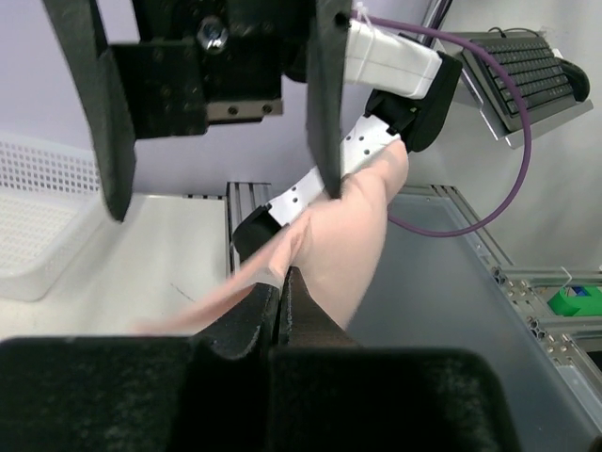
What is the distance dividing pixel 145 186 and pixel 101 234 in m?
0.167

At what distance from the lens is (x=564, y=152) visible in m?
0.990

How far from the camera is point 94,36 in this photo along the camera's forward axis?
0.144m

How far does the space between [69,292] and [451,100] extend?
575 millimetres

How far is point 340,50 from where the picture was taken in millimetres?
163

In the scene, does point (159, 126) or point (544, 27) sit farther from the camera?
point (544, 27)

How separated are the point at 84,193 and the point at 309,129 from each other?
0.611m

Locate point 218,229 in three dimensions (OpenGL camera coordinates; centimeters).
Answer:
(-14.8, -0.2, -67.2)

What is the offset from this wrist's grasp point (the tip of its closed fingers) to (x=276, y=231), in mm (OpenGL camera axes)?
(-24, 14, -321)

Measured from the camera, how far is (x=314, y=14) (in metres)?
0.166

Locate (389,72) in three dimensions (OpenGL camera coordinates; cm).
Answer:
(9.5, 16.4, -38.4)

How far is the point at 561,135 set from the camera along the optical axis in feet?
3.113

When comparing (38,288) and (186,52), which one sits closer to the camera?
(186,52)

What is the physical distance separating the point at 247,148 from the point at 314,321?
674 mm

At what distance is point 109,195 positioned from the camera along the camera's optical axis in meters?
0.140

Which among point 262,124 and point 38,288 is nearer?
point 38,288

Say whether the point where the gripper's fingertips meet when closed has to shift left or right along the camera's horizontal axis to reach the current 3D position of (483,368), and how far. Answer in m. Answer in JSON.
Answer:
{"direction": "right", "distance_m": 0.022}

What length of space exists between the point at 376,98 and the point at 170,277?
0.401 meters

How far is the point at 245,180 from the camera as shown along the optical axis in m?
0.782

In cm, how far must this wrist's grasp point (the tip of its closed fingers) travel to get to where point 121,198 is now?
7.3

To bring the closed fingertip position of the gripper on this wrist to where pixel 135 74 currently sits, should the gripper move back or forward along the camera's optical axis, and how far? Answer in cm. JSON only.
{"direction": "forward", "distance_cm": 3.4}

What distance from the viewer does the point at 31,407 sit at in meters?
0.030

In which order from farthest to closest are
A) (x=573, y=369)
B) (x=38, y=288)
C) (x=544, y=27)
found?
(x=544, y=27), (x=573, y=369), (x=38, y=288)

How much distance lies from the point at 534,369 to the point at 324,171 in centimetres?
61.3

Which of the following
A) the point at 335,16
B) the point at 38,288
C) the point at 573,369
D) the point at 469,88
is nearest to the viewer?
the point at 335,16

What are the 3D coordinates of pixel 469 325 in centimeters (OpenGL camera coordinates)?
(29.1, -16.5, -62.5)

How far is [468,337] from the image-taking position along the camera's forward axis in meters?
0.605
